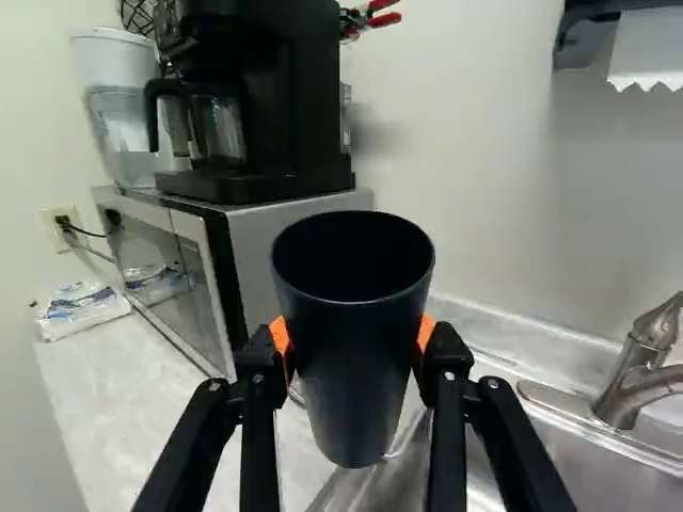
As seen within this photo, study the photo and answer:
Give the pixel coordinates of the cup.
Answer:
[359,374]

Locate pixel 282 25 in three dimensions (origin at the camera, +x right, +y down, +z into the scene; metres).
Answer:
(-0.091, -0.319, 0.329)

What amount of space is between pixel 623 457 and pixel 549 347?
18.3cm

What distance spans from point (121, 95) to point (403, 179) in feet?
1.870

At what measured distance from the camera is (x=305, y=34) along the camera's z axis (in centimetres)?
36.1

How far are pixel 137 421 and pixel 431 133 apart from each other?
0.725m

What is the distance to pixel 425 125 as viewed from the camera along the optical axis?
0.518 metres

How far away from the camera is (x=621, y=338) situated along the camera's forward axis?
0.440m

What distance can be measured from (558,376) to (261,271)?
575 mm

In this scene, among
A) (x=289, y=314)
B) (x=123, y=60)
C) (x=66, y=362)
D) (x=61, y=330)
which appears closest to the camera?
(x=289, y=314)

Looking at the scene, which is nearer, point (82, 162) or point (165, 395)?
point (165, 395)

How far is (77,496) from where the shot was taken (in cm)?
29.6

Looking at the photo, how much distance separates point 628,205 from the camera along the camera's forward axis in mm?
385

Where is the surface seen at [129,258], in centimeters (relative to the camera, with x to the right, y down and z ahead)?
(-46.5, -1.7, 53.0)

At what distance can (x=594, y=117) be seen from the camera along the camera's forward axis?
1.233ft

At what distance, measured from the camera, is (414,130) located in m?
0.533

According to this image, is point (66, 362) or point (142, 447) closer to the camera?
point (142, 447)

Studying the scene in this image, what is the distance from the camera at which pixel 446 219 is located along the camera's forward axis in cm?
55.4
